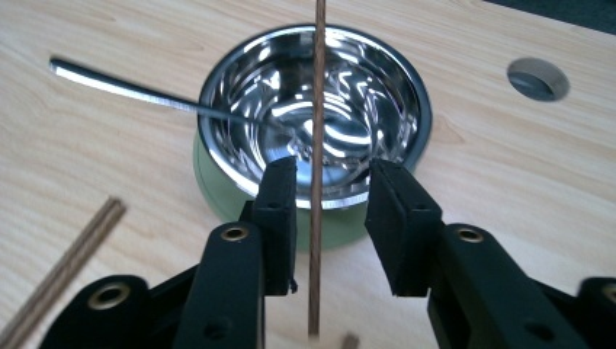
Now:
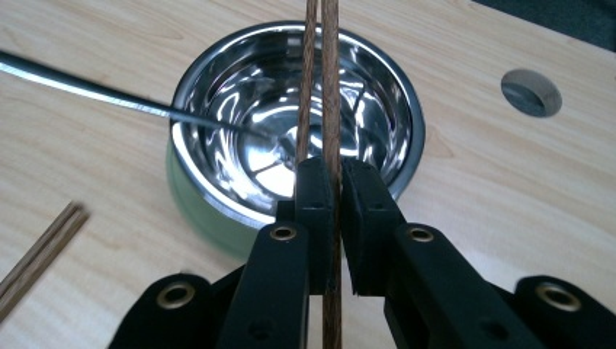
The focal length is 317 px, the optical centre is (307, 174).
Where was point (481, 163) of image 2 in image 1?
[491, 147]
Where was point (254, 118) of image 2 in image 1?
[274, 113]
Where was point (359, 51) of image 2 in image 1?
[367, 47]
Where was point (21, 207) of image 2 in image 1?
[66, 203]
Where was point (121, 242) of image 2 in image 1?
[155, 231]
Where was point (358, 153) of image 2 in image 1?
[370, 142]
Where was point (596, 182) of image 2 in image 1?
[610, 160]
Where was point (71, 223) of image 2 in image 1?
[111, 215]
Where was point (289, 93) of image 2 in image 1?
[305, 91]
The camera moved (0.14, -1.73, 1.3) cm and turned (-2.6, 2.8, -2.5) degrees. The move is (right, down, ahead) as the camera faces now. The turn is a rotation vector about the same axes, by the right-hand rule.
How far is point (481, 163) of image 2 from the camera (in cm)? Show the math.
Match in image 1: (491, 147)
Lens distortion: small
With the camera's turn undone = (491, 147) rotated by (2.6, -2.8, 2.5) degrees = (473, 141)
Disparity in y = 141 - 163 = -22 px
Pixels from centre = 141 - 174 = -33 px
Depth = (focal length × move down - pixels from centre × move ahead) / disparity = (317 × (-1.73) - (-33) × 1.3) / (-22) = (-548.41 - (-42.9)) / (-22) = -505.51 / (-22) = 23.0 cm
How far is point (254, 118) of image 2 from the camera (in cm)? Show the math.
Match in image 1: (274, 113)
Lens distortion: small
With the camera's turn undone = (274, 113) rotated by (2.6, -2.8, 2.5) degrees = (261, 96)
Disparity in y = 96 - 118 = -22 px
Pixels from centre = 96 - 174 = -78 px
Depth = (focal length × move down - pixels from centre × move ahead) / disparity = (317 × (-1.73) - (-78) × 1.3) / (-22) = (-548.41 - (-101.4)) / (-22) = -447.01 / (-22) = 20.3 cm
